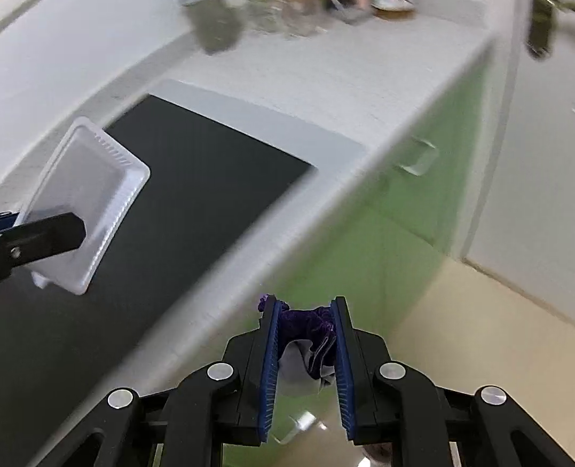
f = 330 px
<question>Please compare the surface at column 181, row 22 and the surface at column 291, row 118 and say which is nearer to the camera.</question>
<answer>Weighing the surface at column 181, row 22 against the surface at column 291, row 118 for camera distance, the nearer is the surface at column 291, row 118.</answer>
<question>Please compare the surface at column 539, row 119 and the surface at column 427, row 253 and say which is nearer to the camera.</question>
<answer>Weighing the surface at column 539, row 119 against the surface at column 427, row 253 for camera distance, the nearer is the surface at column 539, row 119.</answer>
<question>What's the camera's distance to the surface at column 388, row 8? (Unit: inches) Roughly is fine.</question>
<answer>The surface at column 388, row 8 sits 20 in from the camera.</answer>
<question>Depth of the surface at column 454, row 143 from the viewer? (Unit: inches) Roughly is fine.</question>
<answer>From the lens, the surface at column 454, row 143 is about 21 in away.</answer>
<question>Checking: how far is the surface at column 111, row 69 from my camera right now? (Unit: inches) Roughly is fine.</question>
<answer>Seen from the camera, the surface at column 111, row 69 lies at a depth of 21 in.</answer>
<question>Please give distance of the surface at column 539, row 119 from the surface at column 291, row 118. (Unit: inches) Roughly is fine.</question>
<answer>Straight-line distance, the surface at column 539, row 119 to the surface at column 291, row 118: 22 in.</answer>
